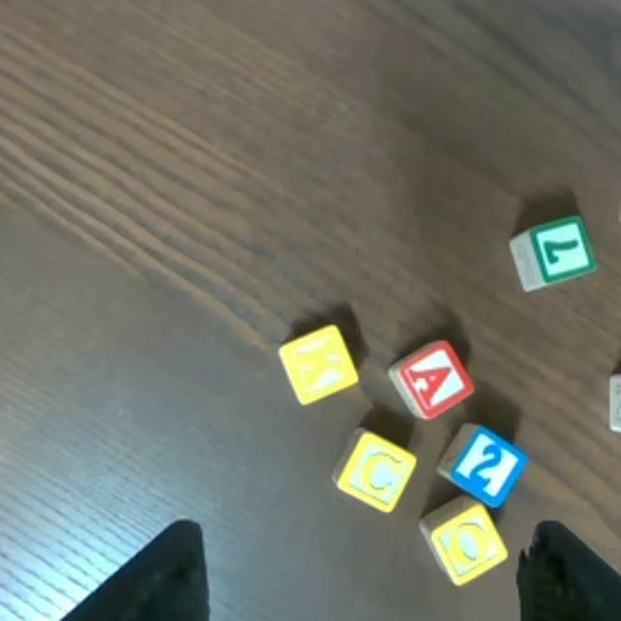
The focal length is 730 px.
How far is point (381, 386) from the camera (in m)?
0.38
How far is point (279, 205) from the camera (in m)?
0.38
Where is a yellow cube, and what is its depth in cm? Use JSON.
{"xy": [317, 359], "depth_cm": 34.8}
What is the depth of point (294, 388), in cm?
37.5
